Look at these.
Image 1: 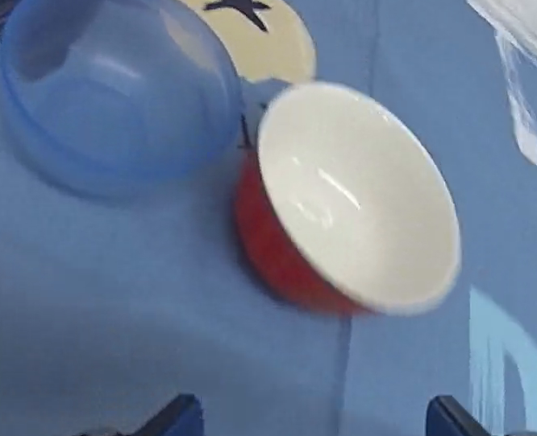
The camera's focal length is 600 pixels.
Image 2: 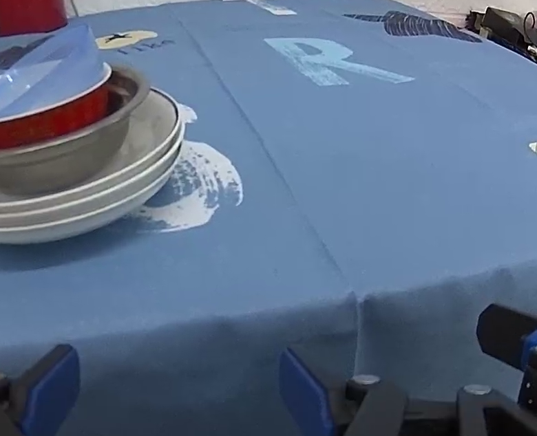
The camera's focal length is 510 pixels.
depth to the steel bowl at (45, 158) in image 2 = 25.4 cm
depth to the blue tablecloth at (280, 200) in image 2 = 32.6 cm
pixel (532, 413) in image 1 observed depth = 33.4 cm
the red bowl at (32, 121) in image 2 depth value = 25.8 cm
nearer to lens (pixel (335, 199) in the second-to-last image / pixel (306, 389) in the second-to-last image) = pixel (306, 389) in the second-to-last image
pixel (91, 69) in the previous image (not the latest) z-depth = 26.7 cm
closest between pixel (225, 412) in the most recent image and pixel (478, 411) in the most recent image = pixel (478, 411) in the most recent image
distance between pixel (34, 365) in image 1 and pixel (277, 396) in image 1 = 10.2 cm
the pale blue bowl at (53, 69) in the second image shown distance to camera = 29.1 cm
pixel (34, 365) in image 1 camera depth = 19.7 cm
